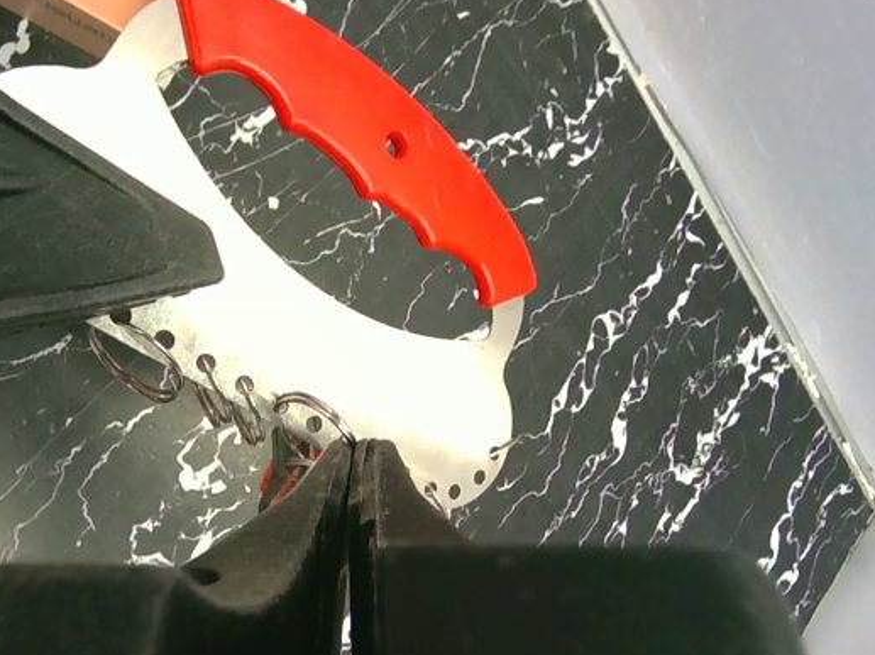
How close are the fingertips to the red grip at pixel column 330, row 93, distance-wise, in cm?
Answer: Looks like 8.2 cm.
